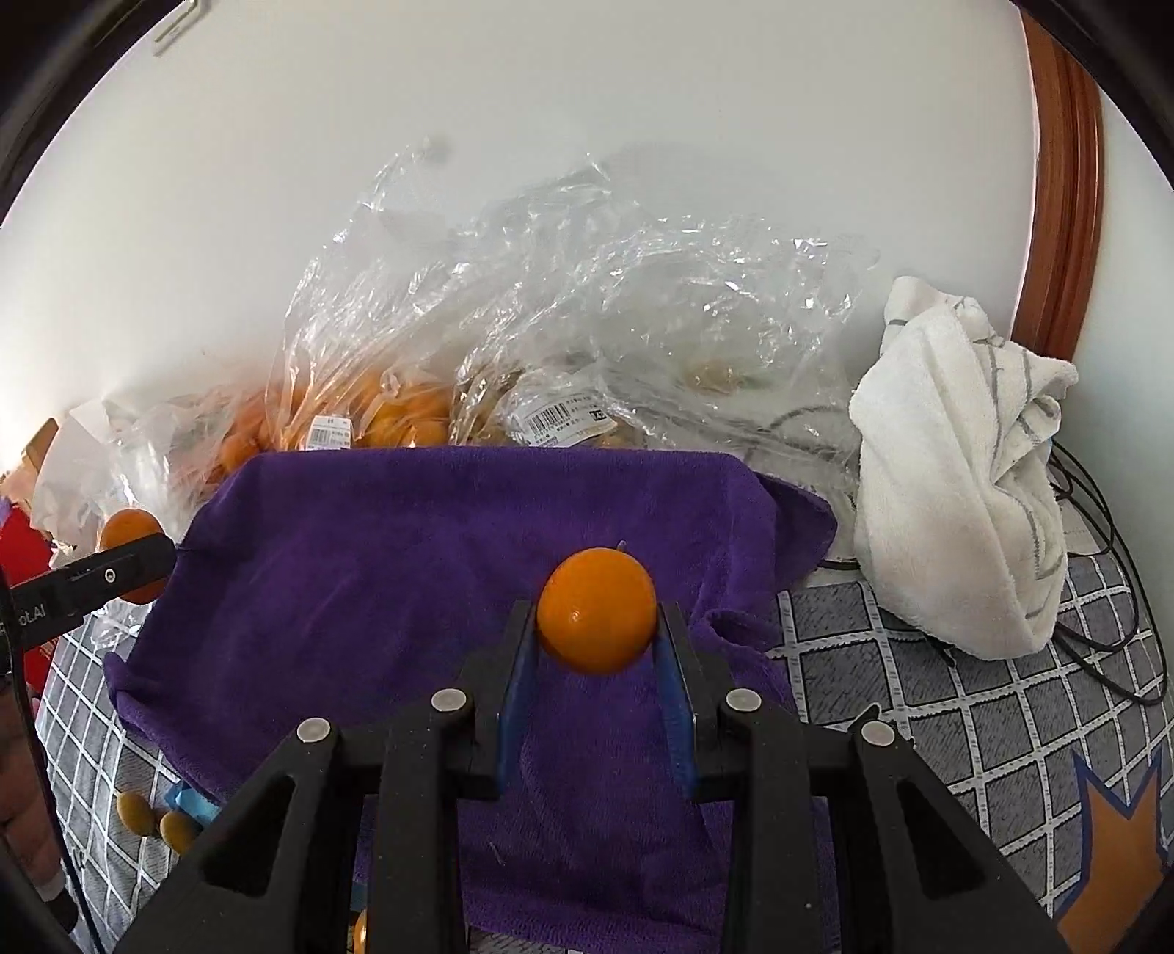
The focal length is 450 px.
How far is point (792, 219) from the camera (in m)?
0.267
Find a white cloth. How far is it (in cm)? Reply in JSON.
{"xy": [960, 531], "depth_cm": 13.9}
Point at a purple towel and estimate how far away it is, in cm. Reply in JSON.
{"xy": [336, 588], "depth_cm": 21.5}
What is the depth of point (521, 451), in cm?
23.1
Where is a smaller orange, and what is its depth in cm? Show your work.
Pixel: (596, 604)
Edges: (562, 662), (635, 560)
Size in pixels = √((635 − 562)² + (662 − 560)²) = 125 px
True size ≈ 3.1 cm
Depth = focal length × true size ÷ size in pixels = 450 × 3.1 ÷ 125 = 11.2 cm
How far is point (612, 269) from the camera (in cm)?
25.4
